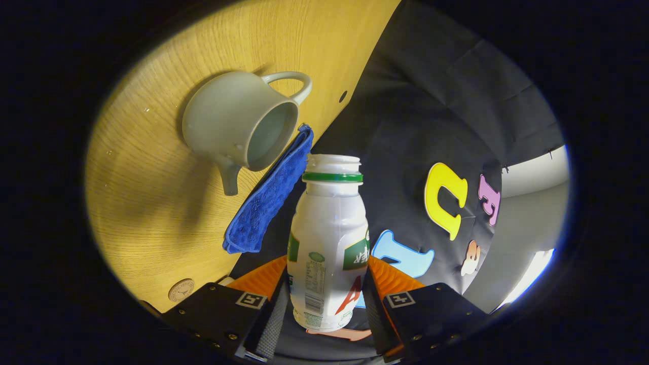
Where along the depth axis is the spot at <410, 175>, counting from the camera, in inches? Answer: 21.1 in
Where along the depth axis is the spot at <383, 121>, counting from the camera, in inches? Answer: 23.7 in
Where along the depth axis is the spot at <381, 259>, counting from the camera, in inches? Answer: 17.5 in
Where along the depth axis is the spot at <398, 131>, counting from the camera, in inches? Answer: 23.2 in
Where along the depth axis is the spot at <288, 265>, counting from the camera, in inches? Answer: 4.1 in
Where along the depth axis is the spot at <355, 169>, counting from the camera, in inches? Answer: 3.8 in
